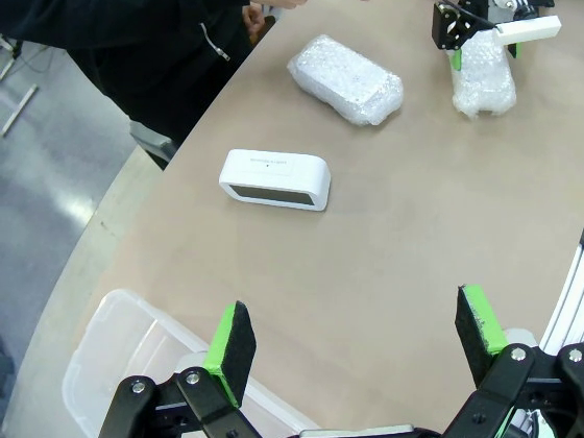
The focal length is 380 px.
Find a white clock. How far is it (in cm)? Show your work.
Location: (273, 177)
Endpoints: (221, 171), (329, 185)
Apparent size = √((329 − 221)² + (185 − 171)²) = 109 px
True size ≈ 13.9 cm
Depth = focal length × true size / apparent size = 380 × 13.9 / 109 = 48.5 cm
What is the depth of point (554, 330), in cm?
51.7
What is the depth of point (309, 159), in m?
0.452
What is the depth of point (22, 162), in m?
1.909
